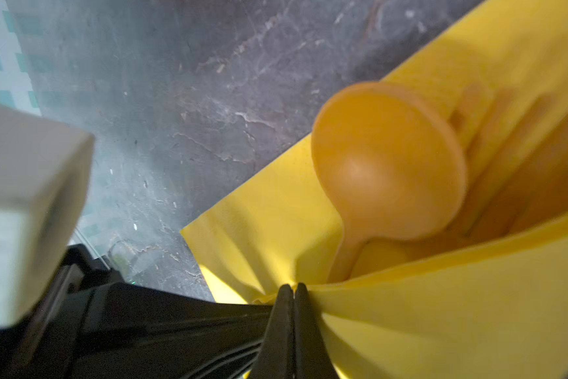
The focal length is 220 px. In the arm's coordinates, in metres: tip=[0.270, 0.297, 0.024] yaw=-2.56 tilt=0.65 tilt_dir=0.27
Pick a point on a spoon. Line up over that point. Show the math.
Spoon: pixel (377, 183)
Going straight down, the gripper lands at: (305, 284)
Error right in the picture ≈ 0.030 m
Error up in the picture ≈ 0.055 m
Picture right, in the arm's axes = (cos(yaw), sin(yaw)) = (cos(-2.56), sin(-2.56)) = (-0.836, -0.549)
Picture up, in the arm's axes = (-sin(yaw), cos(yaw)) = (0.549, -0.836)
Move = error right × picture right + error up × picture up = 0.030 × (-0.836, -0.549) + 0.055 × (0.549, -0.836) = (0.005, -0.062) m
Target = tip + move = (0.270, 0.297) + (0.005, -0.062) = (0.275, 0.235) m
Length of the move = √(0.005² + (-0.062)²) = 0.062 m
Lined up to begin with (within 0.02 m)? 0.062 ≥ 0.02, so no
